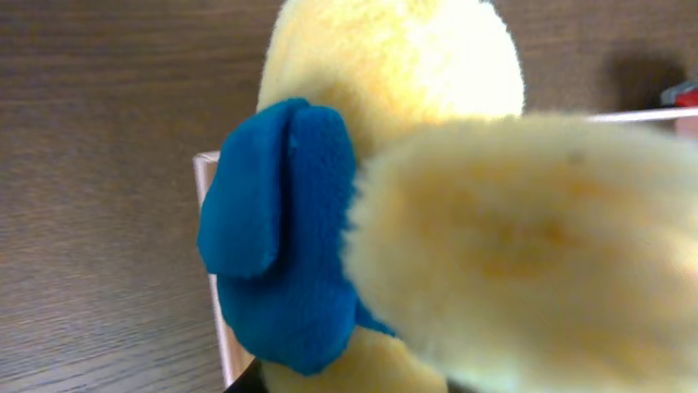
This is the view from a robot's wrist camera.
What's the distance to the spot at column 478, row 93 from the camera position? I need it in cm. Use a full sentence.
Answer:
Measured from the camera, the spot at column 478, row 93 is 7 cm away.
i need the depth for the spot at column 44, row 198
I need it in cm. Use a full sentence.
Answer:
In this image, the depth of the spot at column 44, row 198 is roughly 18 cm.
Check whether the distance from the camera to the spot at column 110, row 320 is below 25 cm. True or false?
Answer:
True.
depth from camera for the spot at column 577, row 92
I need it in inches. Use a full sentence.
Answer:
The distance from the camera to the spot at column 577, row 92 is 10 in.
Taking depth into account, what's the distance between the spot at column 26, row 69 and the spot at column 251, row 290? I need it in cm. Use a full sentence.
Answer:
The real-world distance between the spot at column 26, row 69 and the spot at column 251, row 290 is approximately 20 cm.
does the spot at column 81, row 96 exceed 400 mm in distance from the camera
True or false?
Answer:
False.
